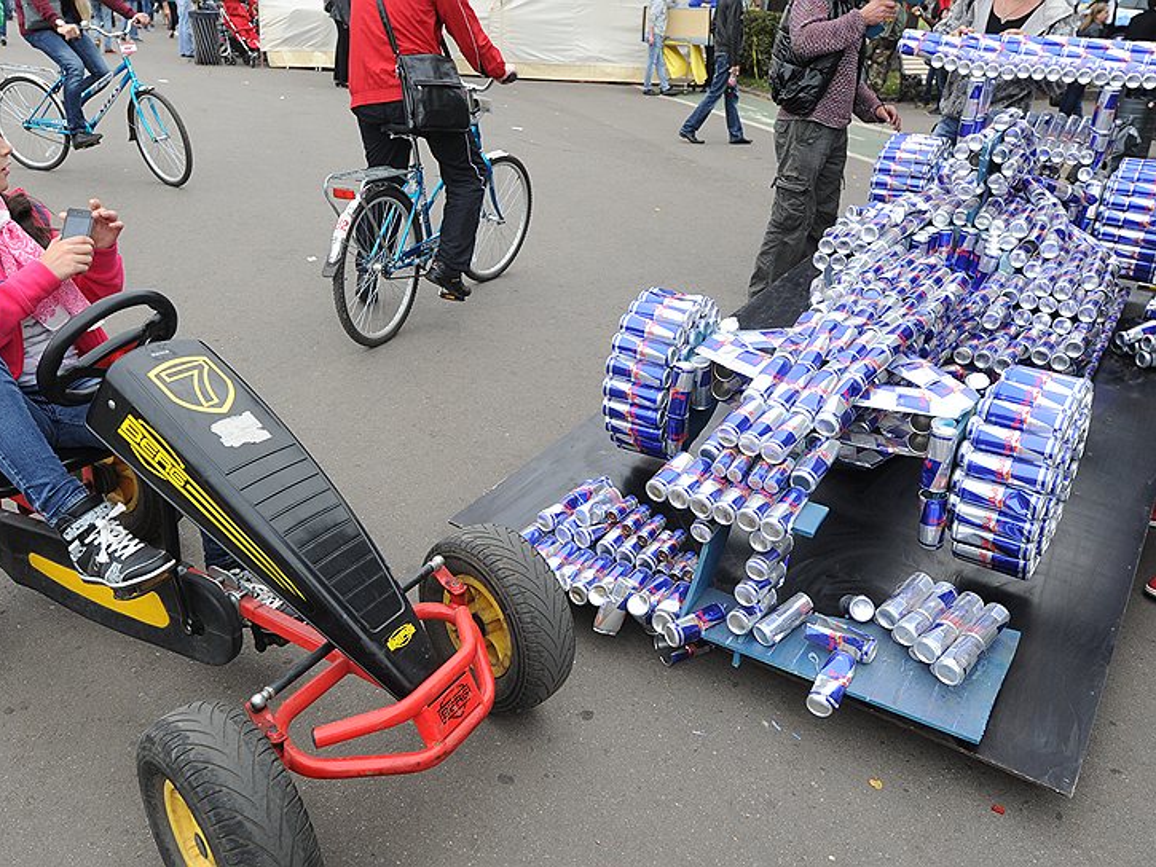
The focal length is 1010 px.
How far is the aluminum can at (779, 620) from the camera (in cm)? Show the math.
Edge pixels: (756, 641), (811, 599)
Actual size ≈ 19.1 cm
Apparent size = √((811 - 756)² + (641 - 599)²) = 69 px
Distance = focal length × actual size / apparent size = 1010 × 19.1 / 69 = 279.6 cm
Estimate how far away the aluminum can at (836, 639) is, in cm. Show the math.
Edge pixels: (804, 624), (876, 652)
Actual size ≈ 21.2 cm
Apparent size = √((876 - 804)² + (652 - 624)²) = 77 px
Distance = focal length × actual size / apparent size = 1010 × 21.2 / 77 = 278.1 cm
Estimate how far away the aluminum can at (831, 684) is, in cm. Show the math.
Edge pixels: (846, 652), (815, 716)
Actual size ≈ 18.5 cm
Apparent size = √((846 - 815)² + (716 - 652)²) = 71 px
Distance = focal length × actual size / apparent size = 1010 × 18.5 / 71 = 263.2 cm
